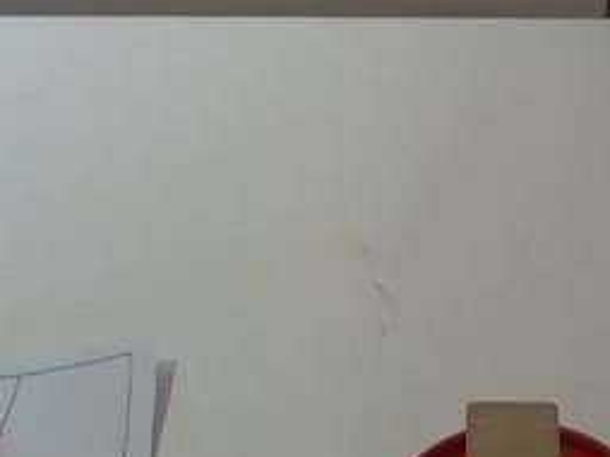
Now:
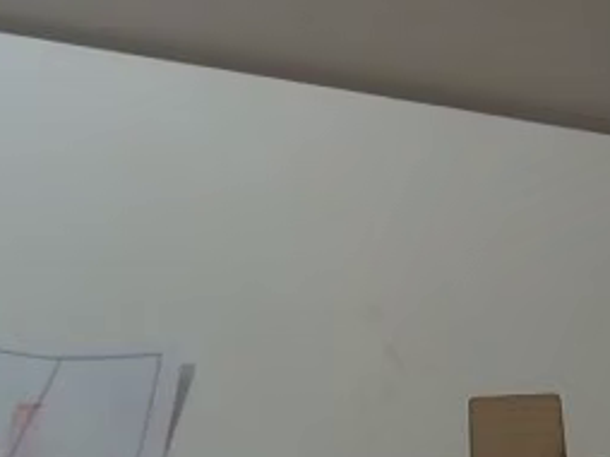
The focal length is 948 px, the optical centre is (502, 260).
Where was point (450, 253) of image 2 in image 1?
[453, 186]
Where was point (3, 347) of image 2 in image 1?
out of view
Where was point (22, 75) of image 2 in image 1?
out of view
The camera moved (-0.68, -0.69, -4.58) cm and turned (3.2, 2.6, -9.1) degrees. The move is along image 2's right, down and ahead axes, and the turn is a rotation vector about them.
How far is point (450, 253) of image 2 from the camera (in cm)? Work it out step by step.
Same point in image 1: (453, 186)
Lens distortion: small
With the camera's turn undone = (453, 186) rotated by (-3.2, -2.6, 9.1) degrees = (418, 229)
Parallax in x = 418 - 450 = -32 px
Pixels from centre = 418 - 502 = -84 px
Depth = (focal length × move right - pixels from centre × move ahead) / parallax = (948 × (-0.68) - (-84) × (-4.58)) / (-32) = (-644.64 - 384.72) / (-32) = -1029.36 / (-32) = 32.2 cm
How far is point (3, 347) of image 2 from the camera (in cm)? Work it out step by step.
Same point in image 1: out of view, so can't triangulate
Depth ≈ 27.6 cm
